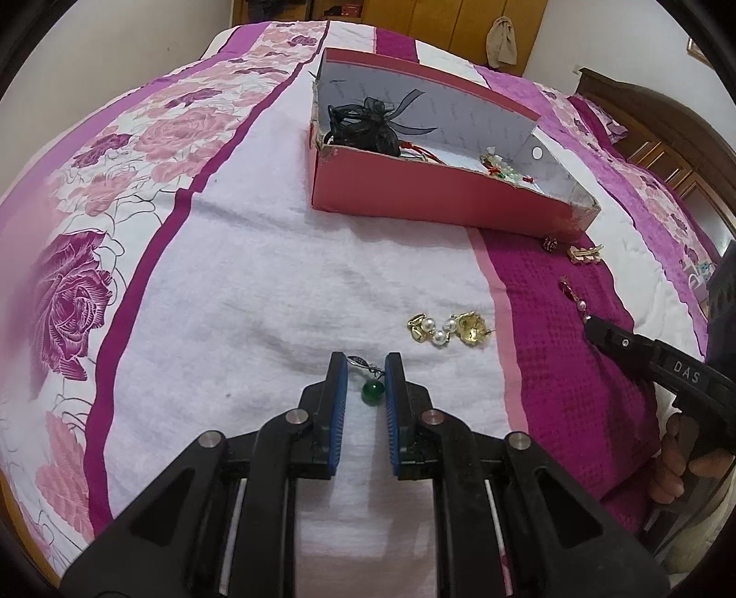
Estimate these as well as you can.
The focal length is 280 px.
what is distance of pixel (338, 454) to the camera
Measure in millimeters. Number only.
74
I'd like to know which is nearer the camera: pixel (161, 207) or pixel (155, 99).
pixel (161, 207)
Of the two, pixel (164, 243) and pixel (230, 178), which is closest to the camera?
pixel (164, 243)
I need to know: is pixel (224, 266) over 300 millimeters from the camera?
No.
More than 68 millimeters between the camera and pixel (316, 256)?
Yes.
